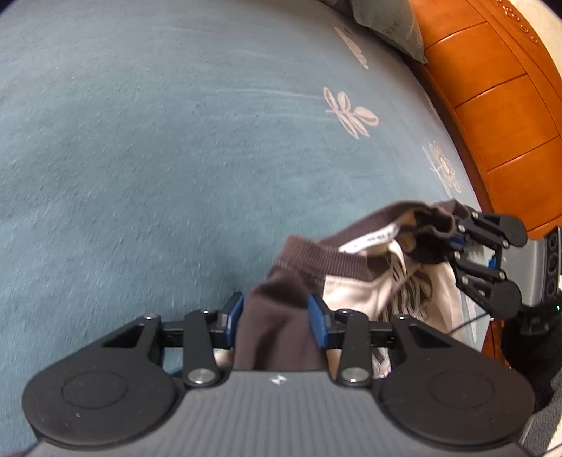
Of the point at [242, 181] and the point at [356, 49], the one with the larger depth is the point at [356, 49].
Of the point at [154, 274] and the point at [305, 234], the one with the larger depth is the point at [305, 234].
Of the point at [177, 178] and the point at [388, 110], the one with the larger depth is the point at [388, 110].
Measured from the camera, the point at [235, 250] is 14.0 centimetres away.
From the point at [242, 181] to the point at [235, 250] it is 4.3 centimetres.
